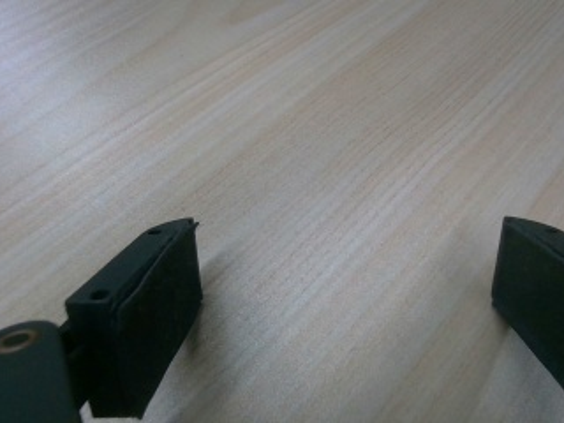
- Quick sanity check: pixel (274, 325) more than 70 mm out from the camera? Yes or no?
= Yes
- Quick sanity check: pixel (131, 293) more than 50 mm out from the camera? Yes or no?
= Yes
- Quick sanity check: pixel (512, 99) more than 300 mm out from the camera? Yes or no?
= No
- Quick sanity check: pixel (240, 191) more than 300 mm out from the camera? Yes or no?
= No
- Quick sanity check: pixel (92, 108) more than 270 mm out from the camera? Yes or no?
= No
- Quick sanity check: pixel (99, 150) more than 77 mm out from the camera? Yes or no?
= Yes
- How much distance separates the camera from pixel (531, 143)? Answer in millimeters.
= 124
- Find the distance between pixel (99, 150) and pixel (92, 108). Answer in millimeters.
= 21
